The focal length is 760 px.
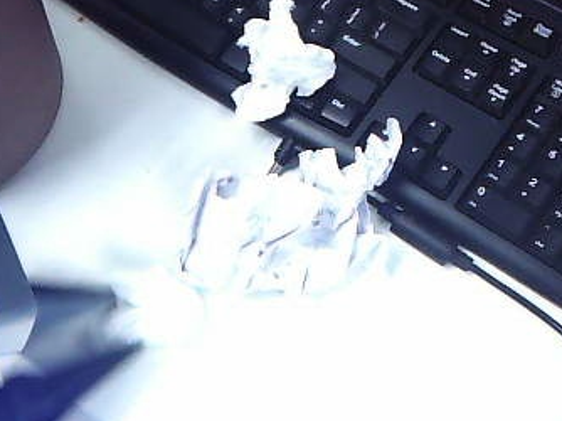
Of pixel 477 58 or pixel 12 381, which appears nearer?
pixel 12 381

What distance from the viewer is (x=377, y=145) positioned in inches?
16.05

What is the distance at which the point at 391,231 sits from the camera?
43.6 cm

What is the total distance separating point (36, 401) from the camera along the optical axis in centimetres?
34.0

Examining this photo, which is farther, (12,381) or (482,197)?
(482,197)

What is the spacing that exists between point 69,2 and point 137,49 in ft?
0.20

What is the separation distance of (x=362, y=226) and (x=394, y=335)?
0.205 ft

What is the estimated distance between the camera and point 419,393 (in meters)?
0.40

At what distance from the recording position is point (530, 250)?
0.41 metres

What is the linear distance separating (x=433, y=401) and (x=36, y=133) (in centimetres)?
27.4

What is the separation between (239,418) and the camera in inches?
15.67

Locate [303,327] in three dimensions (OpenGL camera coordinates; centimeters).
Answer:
(1.2, -6.3, -41.6)

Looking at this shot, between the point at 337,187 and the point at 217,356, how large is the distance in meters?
0.11

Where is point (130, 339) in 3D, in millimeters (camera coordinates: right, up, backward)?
(-81, -69, -411)

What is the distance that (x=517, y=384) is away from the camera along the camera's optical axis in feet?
1.32

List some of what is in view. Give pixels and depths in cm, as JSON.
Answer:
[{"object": "smaller white paper wad", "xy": [281, 61], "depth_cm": 41.9}, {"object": "black keyboard", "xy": [500, 123], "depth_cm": 43.3}, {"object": "paper ball", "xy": [281, 226], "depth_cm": 42.8}]

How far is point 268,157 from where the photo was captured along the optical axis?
18.03 inches
